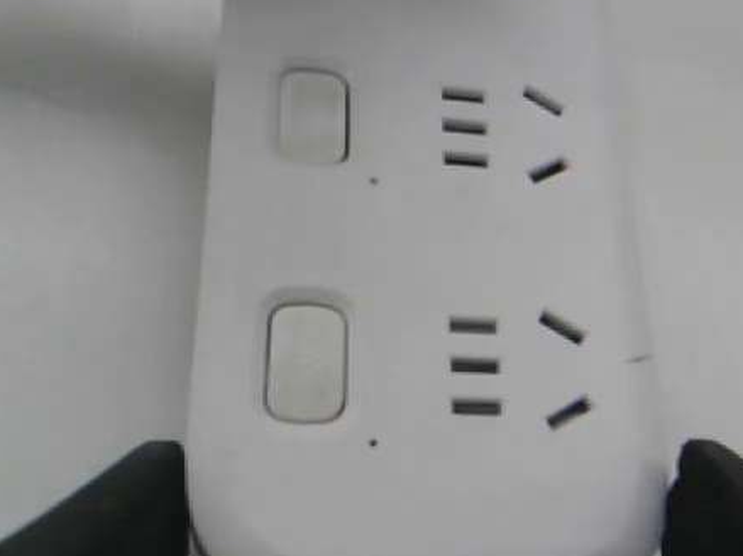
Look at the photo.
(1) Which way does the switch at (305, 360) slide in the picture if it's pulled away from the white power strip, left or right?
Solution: left
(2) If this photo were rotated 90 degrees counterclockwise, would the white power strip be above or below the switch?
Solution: above
